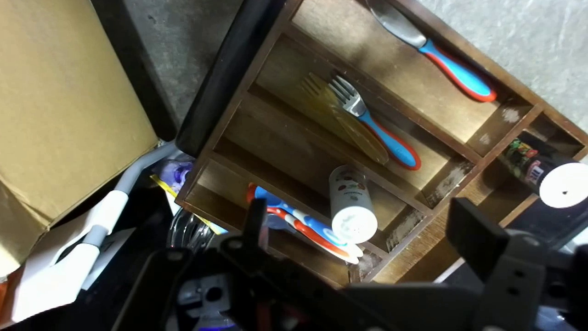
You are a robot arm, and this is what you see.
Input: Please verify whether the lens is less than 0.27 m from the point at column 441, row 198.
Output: nope
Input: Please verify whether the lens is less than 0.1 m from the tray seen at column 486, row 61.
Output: nope
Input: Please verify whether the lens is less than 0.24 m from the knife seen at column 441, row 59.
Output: nope
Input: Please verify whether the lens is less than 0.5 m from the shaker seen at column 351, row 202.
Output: yep
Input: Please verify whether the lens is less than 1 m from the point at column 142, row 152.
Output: yep
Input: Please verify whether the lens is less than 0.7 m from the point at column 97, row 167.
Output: yep
